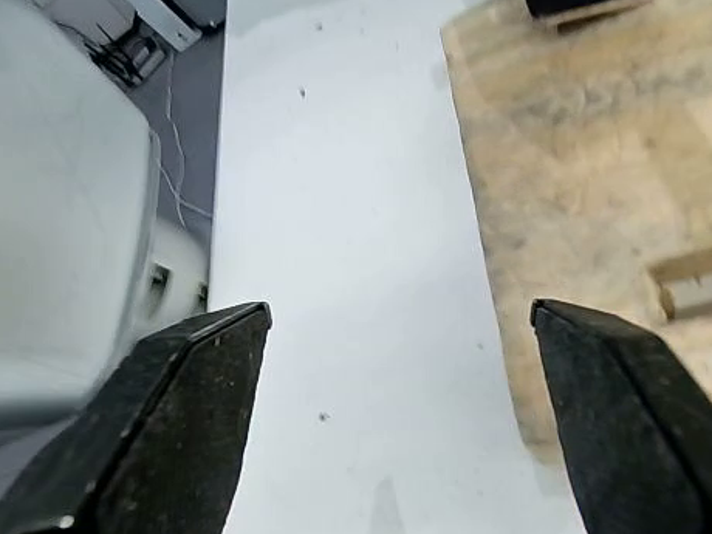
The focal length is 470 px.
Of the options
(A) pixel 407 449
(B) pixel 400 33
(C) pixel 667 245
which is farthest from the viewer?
(B) pixel 400 33

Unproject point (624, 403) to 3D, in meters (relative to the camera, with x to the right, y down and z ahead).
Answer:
(0.036, 0.019, 0.060)

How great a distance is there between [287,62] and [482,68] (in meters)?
0.138

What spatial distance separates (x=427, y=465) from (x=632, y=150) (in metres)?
0.103

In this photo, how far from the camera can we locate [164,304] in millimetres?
219

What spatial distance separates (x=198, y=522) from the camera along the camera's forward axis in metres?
0.071

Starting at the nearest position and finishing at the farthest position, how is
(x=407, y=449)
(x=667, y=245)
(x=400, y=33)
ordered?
(x=667, y=245)
(x=407, y=449)
(x=400, y=33)

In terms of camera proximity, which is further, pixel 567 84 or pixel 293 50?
pixel 293 50

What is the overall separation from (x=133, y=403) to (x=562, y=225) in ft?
0.351

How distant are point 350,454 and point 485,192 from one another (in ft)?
0.300

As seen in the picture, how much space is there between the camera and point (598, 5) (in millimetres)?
128

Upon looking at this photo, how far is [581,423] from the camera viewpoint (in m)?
0.074

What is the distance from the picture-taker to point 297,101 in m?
0.241

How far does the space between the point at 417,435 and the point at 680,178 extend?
9.9 centimetres

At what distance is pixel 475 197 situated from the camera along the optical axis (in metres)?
0.139

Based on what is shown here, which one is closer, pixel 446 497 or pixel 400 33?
pixel 446 497

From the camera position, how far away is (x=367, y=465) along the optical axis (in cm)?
14.2

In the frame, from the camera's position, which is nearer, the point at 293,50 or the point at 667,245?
the point at 667,245

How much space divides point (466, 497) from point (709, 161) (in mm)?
105

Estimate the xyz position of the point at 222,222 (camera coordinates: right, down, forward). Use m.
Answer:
(-0.065, -0.022, 0.242)

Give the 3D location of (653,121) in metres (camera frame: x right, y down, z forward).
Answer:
(0.079, -0.039, 0.120)

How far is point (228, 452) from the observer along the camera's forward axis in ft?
0.268

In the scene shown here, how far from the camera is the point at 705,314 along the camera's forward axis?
0.338ft
